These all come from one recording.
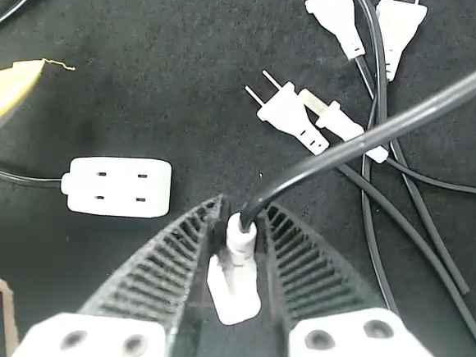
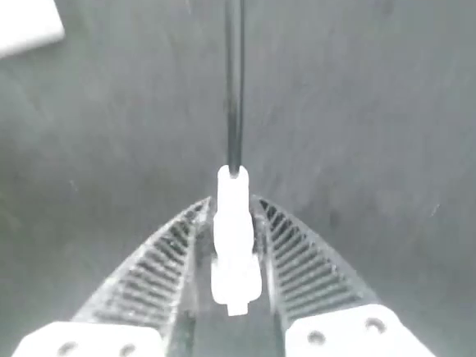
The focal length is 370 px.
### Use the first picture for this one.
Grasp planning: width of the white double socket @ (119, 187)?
29 millimetres

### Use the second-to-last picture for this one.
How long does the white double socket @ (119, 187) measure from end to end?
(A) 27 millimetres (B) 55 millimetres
(B) 55 millimetres

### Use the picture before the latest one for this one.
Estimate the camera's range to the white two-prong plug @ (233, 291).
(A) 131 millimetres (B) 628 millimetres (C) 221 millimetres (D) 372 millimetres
(A) 131 millimetres

